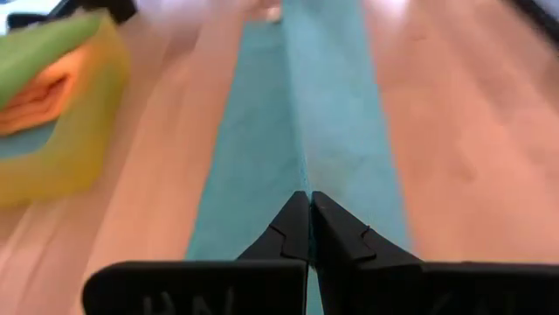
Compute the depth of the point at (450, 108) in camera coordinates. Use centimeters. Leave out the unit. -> 27.6
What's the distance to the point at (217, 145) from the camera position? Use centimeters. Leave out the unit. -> 29.2
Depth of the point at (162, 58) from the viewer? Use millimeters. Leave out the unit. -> 414
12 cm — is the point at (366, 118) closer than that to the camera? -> no
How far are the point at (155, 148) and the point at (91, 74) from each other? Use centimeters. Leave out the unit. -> 11.6
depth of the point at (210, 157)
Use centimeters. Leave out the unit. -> 28.6
